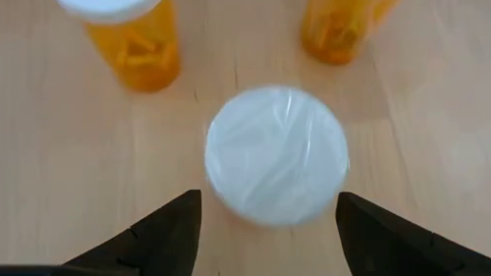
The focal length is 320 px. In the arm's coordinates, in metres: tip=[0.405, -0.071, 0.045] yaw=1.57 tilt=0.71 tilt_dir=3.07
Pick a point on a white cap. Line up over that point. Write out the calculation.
White cap: pixel (276, 156)
Going straight down, the gripper lands at: (271, 207)
Error right in the image ≈ 0.000 m
Error up in the image ≈ 0.014 m
Image right, in the arm's axes = (cos(yaw), sin(yaw)) = (cos(1.57), sin(1.57)) = (0.001, 1.000)
Image up, in the arm's axes = (-sin(yaw), cos(yaw)) = (-1.000, 0.001)
Move = error right × image right + error up × image up = 0.000 × (0.001, 1.000) + 0.014 × (-1.000, 0.001) = (-0.014, 0.000) m
Target = tip + move = (0.405, -0.071) + (-0.014, 0.000) = (0.391, -0.071) m
Length of the move = √((-0.014)² + 0.000²) = 0.014 m
Lined up already (within 0.02 m)? 0.014 < 0.02, so yes
